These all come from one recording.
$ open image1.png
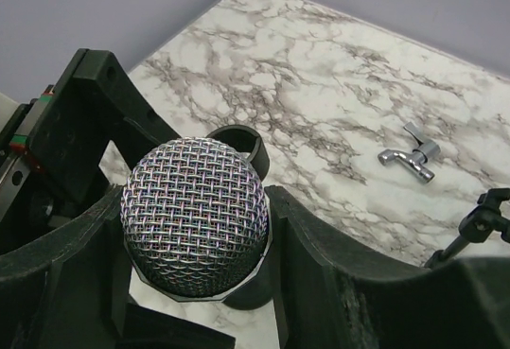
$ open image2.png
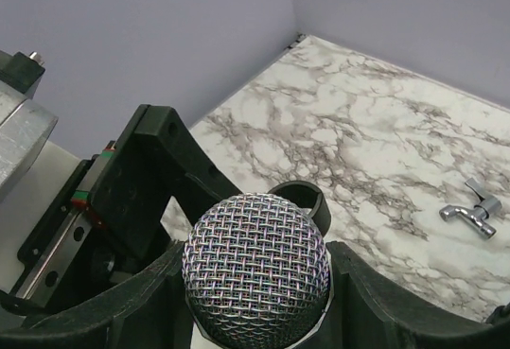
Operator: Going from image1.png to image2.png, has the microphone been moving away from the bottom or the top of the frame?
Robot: The top
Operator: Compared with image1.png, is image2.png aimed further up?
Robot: Yes
